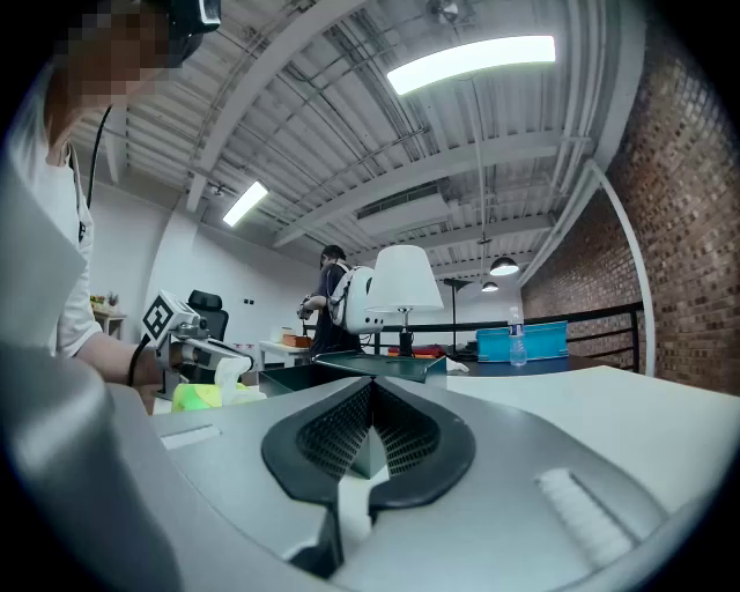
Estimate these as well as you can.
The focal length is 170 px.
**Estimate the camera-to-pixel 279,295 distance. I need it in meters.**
3.69 m

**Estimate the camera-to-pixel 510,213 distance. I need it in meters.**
2.68 m

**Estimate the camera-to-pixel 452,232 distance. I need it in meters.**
3.44 m

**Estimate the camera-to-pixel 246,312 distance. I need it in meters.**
3.09 m

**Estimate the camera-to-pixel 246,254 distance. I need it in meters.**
3.17 m

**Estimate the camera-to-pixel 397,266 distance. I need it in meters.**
0.43 m

